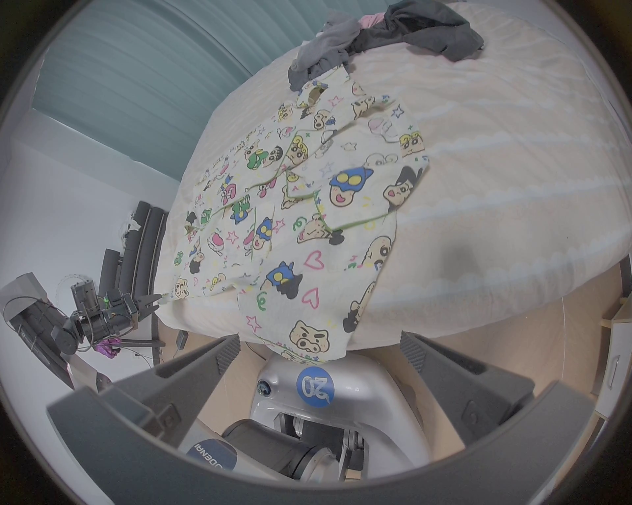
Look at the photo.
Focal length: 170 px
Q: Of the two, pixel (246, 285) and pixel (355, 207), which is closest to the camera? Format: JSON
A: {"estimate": "pixel (355, 207)"}
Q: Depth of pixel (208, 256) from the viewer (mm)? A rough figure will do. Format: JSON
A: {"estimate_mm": 320}
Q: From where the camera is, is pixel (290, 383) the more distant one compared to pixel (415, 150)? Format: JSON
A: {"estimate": true}
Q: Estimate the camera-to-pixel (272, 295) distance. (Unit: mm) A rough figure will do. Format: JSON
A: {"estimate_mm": 204}
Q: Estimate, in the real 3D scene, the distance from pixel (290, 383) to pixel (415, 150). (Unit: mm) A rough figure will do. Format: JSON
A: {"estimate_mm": 506}
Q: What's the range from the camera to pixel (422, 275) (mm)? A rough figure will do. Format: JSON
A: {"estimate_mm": 142}
